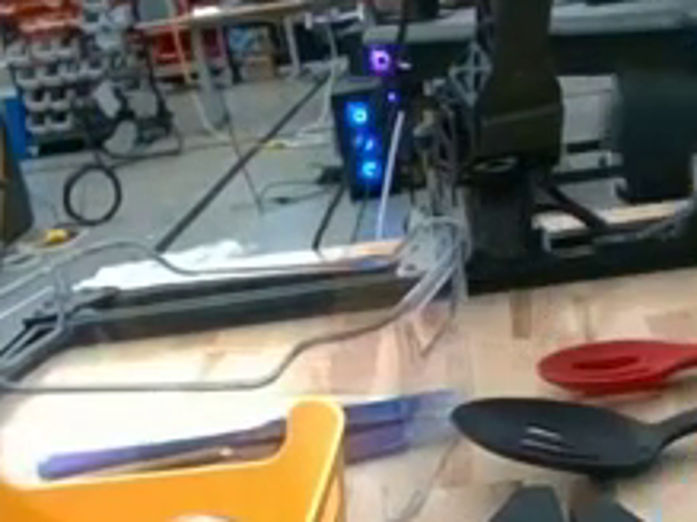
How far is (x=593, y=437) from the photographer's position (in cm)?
48.5

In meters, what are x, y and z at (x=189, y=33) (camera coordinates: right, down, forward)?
(-0.640, -0.930, 4.452)

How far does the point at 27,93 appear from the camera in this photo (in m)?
4.48

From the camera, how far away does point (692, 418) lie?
0.48 meters

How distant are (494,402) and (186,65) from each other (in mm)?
4122

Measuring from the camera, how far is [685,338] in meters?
0.60

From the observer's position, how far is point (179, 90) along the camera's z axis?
4528 mm

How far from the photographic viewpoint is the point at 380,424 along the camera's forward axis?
1.756 ft

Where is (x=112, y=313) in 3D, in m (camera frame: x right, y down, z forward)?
(-0.153, 0.036, 0.703)

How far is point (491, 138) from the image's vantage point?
27.92 inches

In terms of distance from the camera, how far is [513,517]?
96 millimetres

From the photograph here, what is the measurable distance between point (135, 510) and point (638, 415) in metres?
0.26

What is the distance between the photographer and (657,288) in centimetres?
68.0

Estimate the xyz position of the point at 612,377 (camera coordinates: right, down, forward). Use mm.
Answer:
(145, 64, 551)
